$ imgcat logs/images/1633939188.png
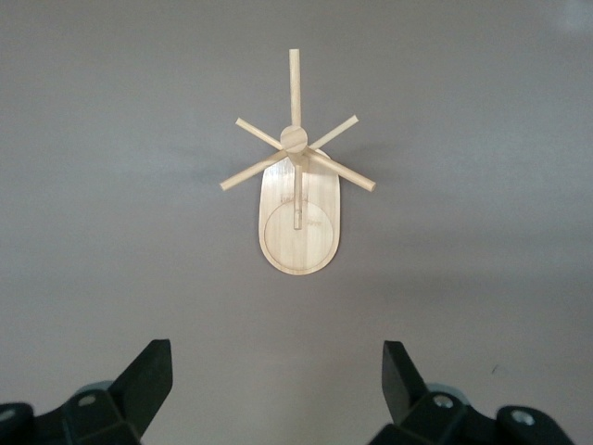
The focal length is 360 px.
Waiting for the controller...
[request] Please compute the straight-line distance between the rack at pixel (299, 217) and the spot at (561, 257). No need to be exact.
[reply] 46 cm.
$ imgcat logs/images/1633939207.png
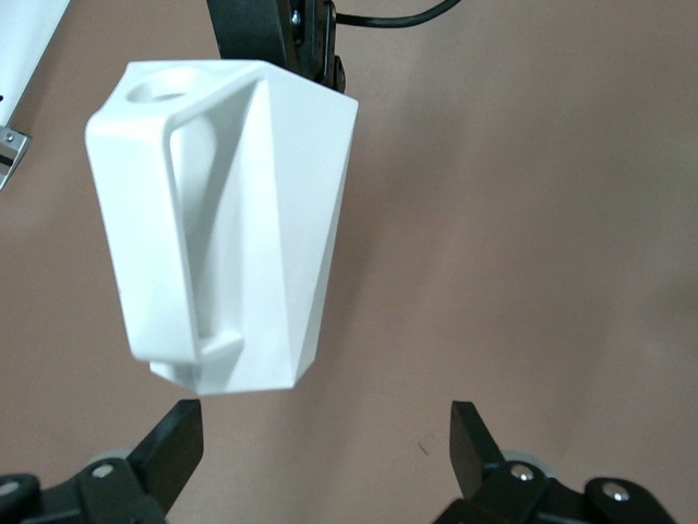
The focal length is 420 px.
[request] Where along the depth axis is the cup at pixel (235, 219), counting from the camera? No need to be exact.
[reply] 18 cm.
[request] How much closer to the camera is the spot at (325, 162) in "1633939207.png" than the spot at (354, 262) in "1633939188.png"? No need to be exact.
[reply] 42 cm.
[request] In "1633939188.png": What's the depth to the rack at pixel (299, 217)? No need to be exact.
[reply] 59 cm.
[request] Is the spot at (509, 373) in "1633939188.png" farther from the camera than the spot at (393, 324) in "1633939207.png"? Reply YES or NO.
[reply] YES.
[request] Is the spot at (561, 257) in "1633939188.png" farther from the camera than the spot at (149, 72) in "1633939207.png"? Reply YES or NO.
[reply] YES.
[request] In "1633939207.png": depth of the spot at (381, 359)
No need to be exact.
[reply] 55 cm.
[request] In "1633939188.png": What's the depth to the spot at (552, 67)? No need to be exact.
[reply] 59 cm.
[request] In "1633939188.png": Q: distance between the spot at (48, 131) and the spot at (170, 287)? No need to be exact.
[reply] 34 cm.
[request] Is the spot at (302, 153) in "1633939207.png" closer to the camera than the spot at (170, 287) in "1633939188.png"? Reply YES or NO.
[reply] YES.
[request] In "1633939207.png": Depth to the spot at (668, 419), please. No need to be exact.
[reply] 54 cm.
